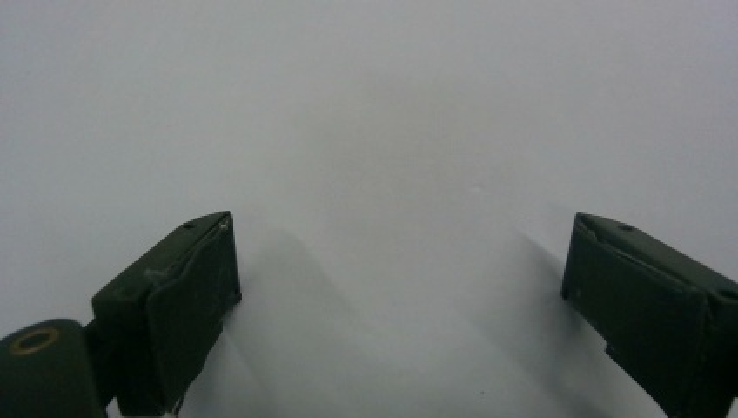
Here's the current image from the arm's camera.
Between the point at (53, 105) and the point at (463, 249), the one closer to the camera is the point at (463, 249).
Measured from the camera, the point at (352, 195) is 11 cm away.
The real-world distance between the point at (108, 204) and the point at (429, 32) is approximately 13 cm.
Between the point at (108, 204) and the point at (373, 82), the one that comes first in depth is the point at (108, 204).
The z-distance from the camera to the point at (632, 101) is 13 cm.
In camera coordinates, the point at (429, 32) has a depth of 15 cm.
